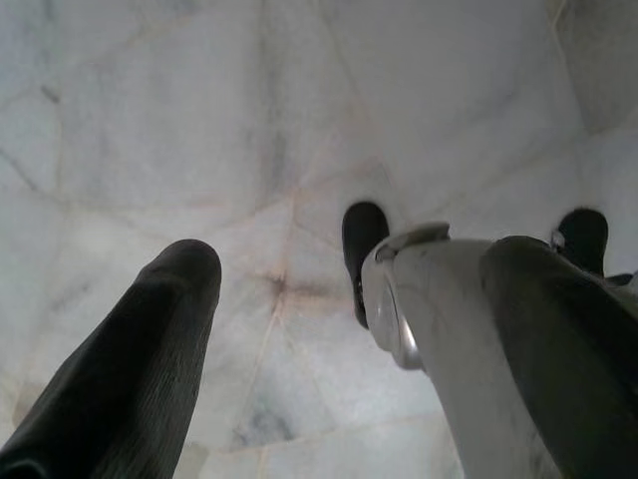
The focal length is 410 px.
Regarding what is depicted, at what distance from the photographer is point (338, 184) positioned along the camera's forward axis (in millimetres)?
584

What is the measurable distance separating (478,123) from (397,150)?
11.9cm

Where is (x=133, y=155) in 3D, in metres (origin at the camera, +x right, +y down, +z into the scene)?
(-0.277, -0.122, 0.593)

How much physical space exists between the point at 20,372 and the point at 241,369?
367 millimetres

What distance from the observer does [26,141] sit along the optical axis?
59.9 cm

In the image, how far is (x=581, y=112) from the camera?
0.560m

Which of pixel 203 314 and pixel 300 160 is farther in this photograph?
pixel 300 160

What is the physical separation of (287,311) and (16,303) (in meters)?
0.431

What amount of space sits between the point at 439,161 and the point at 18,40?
0.622 m

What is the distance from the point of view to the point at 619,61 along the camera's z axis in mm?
551

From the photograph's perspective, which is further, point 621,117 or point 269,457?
point 269,457

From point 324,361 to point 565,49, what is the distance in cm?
55.9

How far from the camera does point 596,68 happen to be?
55.3cm

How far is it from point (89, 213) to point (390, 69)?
489 millimetres

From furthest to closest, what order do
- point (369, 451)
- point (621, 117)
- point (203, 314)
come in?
1. point (369, 451)
2. point (621, 117)
3. point (203, 314)

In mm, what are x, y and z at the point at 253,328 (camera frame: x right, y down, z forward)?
(-104, 137, 619)

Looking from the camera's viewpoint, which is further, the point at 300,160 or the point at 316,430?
the point at 316,430

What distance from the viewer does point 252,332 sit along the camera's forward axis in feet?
2.033

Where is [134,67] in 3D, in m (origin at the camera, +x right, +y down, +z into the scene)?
(-0.267, -0.243, 0.574)

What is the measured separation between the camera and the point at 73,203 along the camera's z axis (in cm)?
60.9

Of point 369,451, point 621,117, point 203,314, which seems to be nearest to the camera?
point 203,314

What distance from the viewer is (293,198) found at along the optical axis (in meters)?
0.590

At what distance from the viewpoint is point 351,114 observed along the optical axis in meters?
0.570
